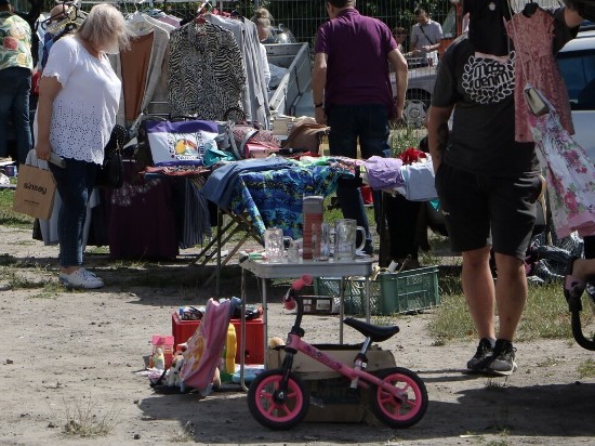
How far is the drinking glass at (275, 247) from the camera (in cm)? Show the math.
Opposite edges: (273, 227), (275, 262)
True size ≈ 16.6 cm
Size in the image = √((275 − 273)² + (262 − 227)²) = 35 px
Focal length ≈ 2610 px
Distance from the camera = focal length × true size ÷ size in the image = 2610 × 16.6 ÷ 35 = 1237.9 cm
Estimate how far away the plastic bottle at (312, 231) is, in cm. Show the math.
Opposite edges: (312, 195), (312, 259)
True size ≈ 30.0 cm
Size in the image = 259 − 195 = 64 px
Distance from the camera = focal length × true size ÷ size in the image = 2610 × 30.0 ÷ 64 = 1223.4 cm
